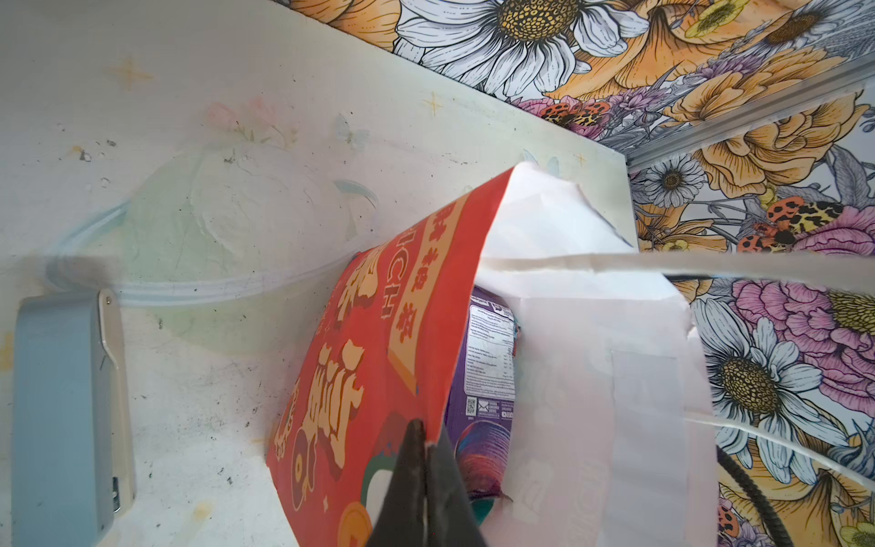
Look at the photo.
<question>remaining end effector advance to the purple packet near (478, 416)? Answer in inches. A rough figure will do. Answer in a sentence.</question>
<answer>Depth-wise, along the approach, the purple packet near (478, 416) lies in front of the fingers by 4in.</answer>
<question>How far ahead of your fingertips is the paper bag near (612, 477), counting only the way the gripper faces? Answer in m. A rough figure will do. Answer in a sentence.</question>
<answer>The along-axis distance from the fingertips to the paper bag near (612, 477) works out to 0.06m.</answer>
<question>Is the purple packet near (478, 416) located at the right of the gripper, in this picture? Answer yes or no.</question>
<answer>yes</answer>
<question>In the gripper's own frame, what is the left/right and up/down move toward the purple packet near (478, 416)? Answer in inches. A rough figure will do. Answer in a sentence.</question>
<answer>To center the purple packet near (478, 416) on the tool axis, the gripper moves 2in to the right and 4in down.</answer>
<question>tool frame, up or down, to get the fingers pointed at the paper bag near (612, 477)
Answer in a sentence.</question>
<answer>To aim directly at the paper bag near (612, 477), the end effector must shift, in its own frame, down.</answer>
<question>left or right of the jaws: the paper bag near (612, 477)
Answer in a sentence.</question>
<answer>To grasp the paper bag near (612, 477), the jaws have to slide right.</answer>
